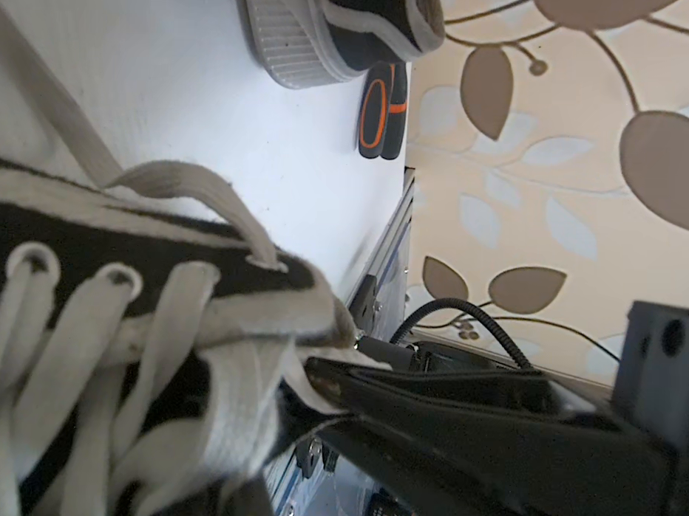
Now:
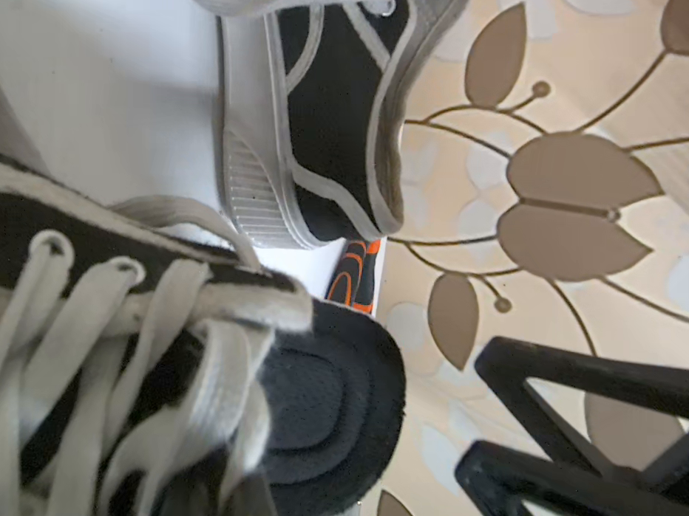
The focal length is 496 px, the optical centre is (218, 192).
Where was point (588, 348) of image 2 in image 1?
[627, 98]
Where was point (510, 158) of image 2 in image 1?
out of view
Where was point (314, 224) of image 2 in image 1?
[351, 58]
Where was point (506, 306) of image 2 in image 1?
[541, 68]
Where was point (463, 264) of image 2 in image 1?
[495, 34]
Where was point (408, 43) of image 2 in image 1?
out of view
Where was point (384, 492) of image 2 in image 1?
[427, 258]
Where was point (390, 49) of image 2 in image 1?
out of view
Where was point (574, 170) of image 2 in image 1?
out of view
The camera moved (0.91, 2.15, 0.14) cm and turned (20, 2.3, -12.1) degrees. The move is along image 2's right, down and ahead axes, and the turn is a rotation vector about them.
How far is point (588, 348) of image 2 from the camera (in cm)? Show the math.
In image 1: (627, 98)
Lens distortion: small, but non-square pixels can throw off triangulation
Depth by eye ≈ 52.8 cm
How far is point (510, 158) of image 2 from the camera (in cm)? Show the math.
In image 1: out of view, so can't triangulate
Depth by eye ≈ 55.5 cm
